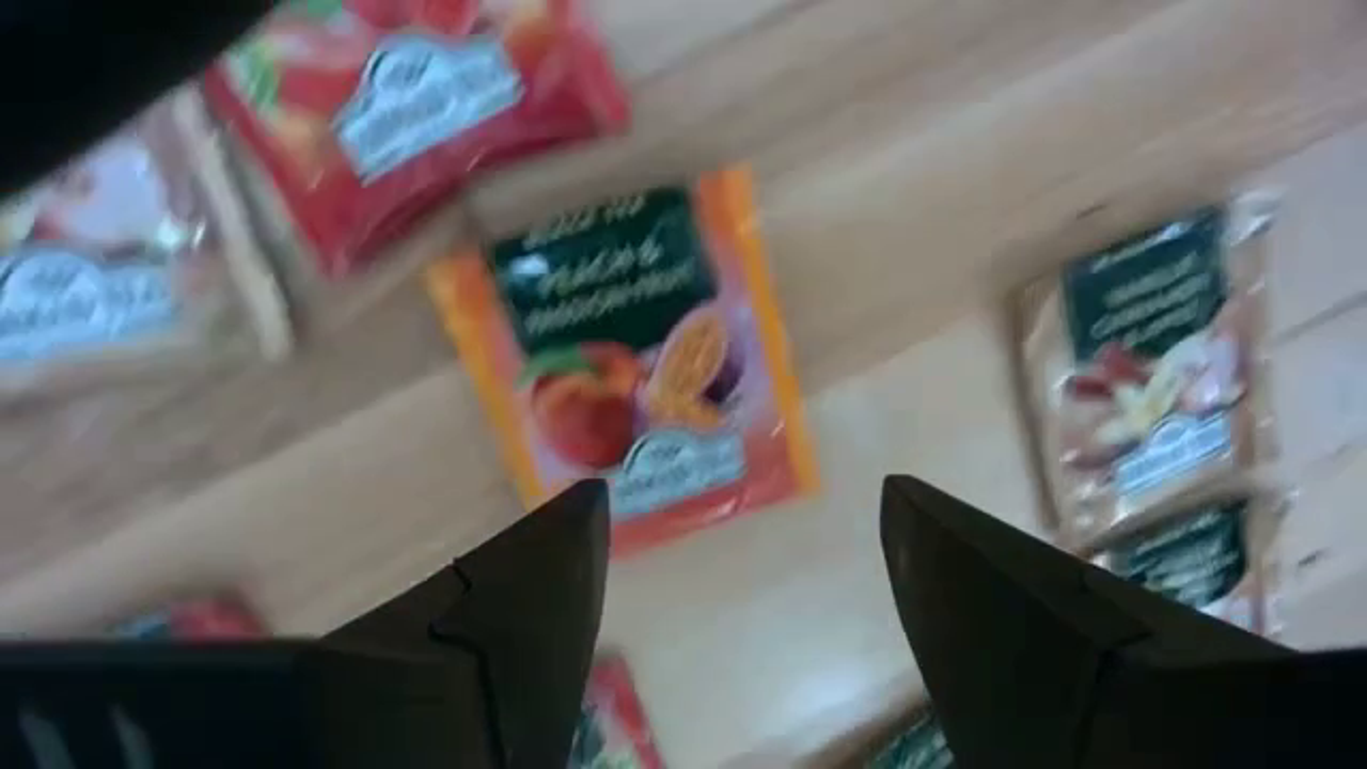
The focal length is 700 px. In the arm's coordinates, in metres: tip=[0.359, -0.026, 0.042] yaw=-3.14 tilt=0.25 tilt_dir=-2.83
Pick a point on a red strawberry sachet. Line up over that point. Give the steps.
Red strawberry sachet: pixel (381, 95)
Spot straight below the gripper: (685, 422)
Offset right in the picture ~ -0.056 m
Offset up in the picture ~ 0.066 m
Picture right, in the arm's axes = (cos(yaw), sin(yaw)) = (cos(-3.14), sin(-3.14)) = (-1.000, -0.002)
Picture up, in the arm's axes = (-sin(yaw), cos(yaw)) = (0.002, -1.000)
Move = offset right * picture right + offset up * picture up = -0.056 * (-1.000, -0.002) + 0.066 * (0.002, -1.000) = (0.056, -0.066) m
Target = tip + move = (0.359, -0.026) + (0.056, -0.066) = (0.415, -0.092) m
Length of the move = sqrt(0.056**2 + (-0.066)**2) = 0.087 m
Already lined up (within 0.02 m)? 0.087 >= 0.02, so no
